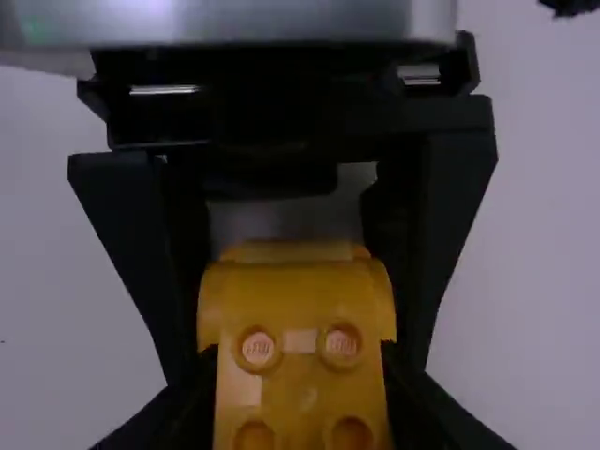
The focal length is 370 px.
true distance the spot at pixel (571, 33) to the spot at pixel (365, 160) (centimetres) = 18.8
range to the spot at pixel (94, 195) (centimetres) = 8.3
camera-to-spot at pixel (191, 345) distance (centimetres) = 9.4
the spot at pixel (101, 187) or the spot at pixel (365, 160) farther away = spot at pixel (365, 160)
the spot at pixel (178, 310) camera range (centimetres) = 9.1
